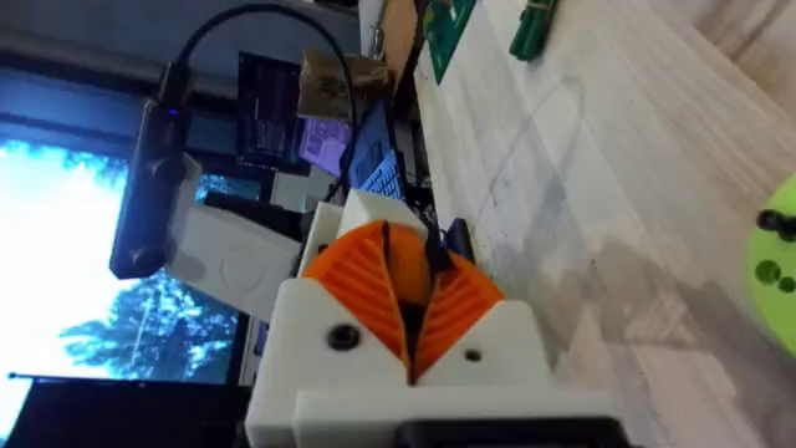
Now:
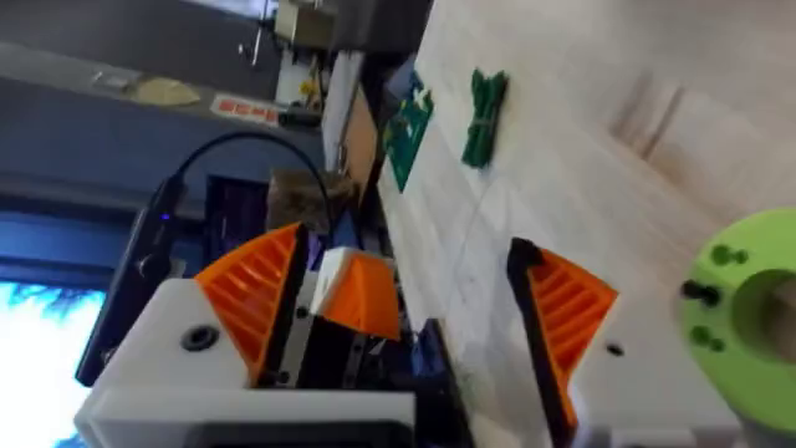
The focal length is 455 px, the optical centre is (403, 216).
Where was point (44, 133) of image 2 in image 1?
out of view
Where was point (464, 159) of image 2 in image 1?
[512, 50]
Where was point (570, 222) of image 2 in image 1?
[627, 129]
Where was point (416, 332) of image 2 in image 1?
[442, 231]
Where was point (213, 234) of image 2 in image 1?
[246, 115]
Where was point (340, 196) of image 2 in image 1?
[372, 83]
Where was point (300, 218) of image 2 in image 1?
[331, 104]
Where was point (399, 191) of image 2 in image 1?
[437, 82]
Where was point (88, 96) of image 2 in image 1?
out of view
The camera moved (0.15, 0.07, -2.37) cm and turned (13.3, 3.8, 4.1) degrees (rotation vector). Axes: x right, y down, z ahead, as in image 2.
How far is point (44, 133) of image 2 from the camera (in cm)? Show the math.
Match in image 1: out of view, so can't triangulate
Depth ~ 277.3 cm
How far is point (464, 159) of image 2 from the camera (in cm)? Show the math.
Match in image 1: (512, 50)
Lens distortion: small
With the camera's turn undone = (512, 50) rotated by (-13.3, -3.8, -4.1) degrees = (468, 158)
Shift in x = 468 - 464 = 4 px, too small to triangulate
Depth ~ 48.7 cm
